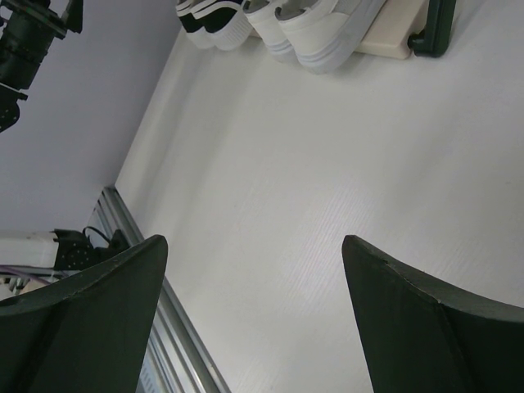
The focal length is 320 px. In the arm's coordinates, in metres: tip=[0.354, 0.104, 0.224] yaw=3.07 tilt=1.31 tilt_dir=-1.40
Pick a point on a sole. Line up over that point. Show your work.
Sole: at (328, 59)
Spot straight below the gripper: (406, 277)
Offset right in the picture ≈ -0.031 m
Offset up in the picture ≈ 0.230 m
Picture right, in the arm's axes = (cos(yaw), sin(yaw)) = (cos(3.07), sin(3.07)) = (-0.997, 0.072)
Picture up, in the arm's axes = (-sin(yaw), cos(yaw)) = (-0.072, -0.997)
Move = offset right × picture right + offset up × picture up = -0.031 × (-0.997, 0.072) + 0.230 × (-0.072, -0.997) = (0.014, -0.232) m
Goal = tip + move = (0.354, 0.104) + (0.014, -0.232) = (0.368, -0.128) m
Distance to move = √(0.014² + (-0.232)²) = 0.232 m
Lined up already (within 0.02 m)? 0.232 ≥ 0.02, so no
